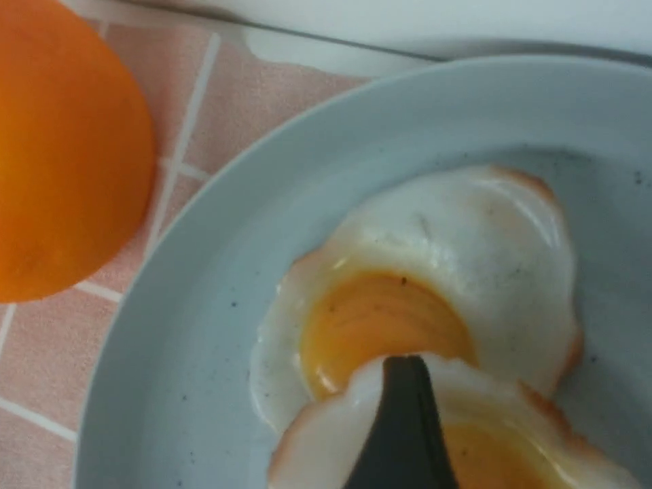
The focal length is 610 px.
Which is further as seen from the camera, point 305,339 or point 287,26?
point 287,26

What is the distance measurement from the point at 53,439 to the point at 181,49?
115 mm

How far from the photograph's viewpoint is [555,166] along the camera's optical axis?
0.139 m

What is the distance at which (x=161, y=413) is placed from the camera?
0.157 meters

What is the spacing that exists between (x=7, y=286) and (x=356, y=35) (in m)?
0.103

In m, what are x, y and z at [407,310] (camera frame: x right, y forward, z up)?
(0.018, 0.135, -0.015)

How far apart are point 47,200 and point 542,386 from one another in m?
0.113

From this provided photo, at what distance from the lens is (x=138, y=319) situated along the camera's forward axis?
0.151 m

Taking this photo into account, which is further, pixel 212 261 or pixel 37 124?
pixel 212 261

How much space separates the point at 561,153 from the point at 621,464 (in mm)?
68

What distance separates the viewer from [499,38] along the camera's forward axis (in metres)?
0.135

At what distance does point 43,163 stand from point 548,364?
11.5 cm

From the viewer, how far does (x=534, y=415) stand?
0.373 feet

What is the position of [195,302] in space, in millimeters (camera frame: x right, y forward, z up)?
(-33, 155, -15)

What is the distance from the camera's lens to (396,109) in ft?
0.455

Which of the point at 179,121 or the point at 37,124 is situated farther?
the point at 179,121

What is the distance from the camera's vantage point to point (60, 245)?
0.139m

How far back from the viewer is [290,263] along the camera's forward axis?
0.502 ft

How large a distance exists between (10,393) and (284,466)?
3.98 inches

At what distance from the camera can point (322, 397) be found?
0.136 meters

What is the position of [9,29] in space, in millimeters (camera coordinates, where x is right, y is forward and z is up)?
(-67, 131, 46)

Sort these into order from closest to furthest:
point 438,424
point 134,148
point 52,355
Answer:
point 438,424 < point 134,148 < point 52,355

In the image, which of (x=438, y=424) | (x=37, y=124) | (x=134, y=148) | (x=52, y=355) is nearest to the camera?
(x=438, y=424)
